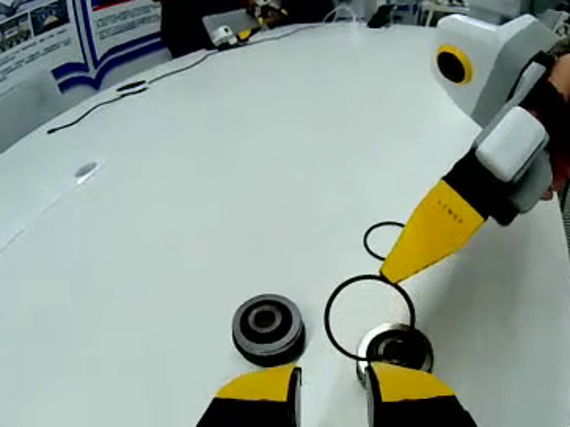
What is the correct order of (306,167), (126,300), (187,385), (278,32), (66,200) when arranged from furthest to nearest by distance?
(278,32) > (66,200) > (306,167) > (126,300) > (187,385)

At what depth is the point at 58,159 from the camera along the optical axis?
1.705ft

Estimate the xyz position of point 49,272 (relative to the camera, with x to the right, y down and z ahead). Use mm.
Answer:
(-243, 58, 276)

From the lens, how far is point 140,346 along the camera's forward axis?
203 mm

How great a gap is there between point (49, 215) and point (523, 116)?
48.6 centimetres

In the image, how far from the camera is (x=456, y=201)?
0.12 meters

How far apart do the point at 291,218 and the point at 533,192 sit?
19.8 centimetres

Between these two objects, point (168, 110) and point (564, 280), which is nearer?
point (564, 280)

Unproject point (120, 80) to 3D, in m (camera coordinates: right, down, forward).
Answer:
(-1.197, -0.926, 2.043)

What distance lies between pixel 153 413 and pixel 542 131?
0.824 ft

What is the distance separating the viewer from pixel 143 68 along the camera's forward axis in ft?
7.10

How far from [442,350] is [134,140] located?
0.52 meters

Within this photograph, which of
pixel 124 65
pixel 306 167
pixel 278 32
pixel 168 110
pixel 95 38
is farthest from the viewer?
pixel 124 65

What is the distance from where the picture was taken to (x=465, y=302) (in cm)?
19.3

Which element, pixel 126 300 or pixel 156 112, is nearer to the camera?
pixel 126 300

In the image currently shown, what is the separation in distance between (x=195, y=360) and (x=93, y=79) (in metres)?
2.29

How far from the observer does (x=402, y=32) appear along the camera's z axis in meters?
1.13

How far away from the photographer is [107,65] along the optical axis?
190.1 centimetres

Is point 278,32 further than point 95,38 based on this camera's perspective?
No

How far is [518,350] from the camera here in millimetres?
155

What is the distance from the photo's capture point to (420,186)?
301 millimetres

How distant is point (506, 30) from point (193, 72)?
2.847ft

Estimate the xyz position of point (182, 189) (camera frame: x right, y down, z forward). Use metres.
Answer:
(-0.112, -0.026, 0.355)
